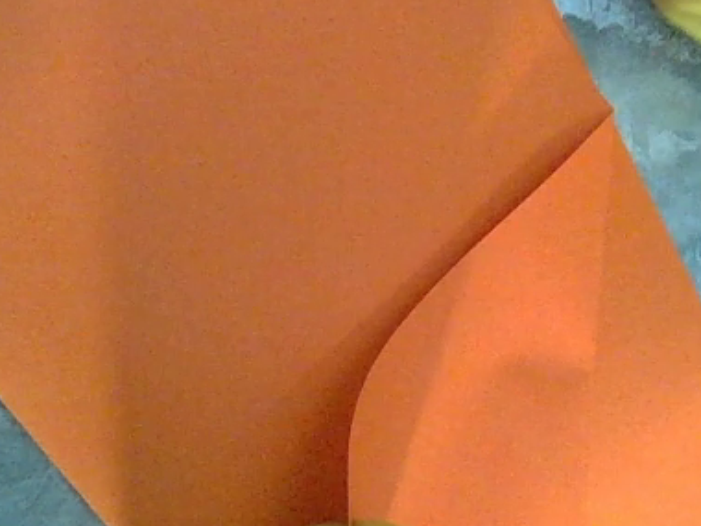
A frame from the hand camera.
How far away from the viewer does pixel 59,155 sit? 8.0 cm
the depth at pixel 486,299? 10.7 cm
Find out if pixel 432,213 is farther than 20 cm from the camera no
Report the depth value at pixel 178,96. 8.7 cm
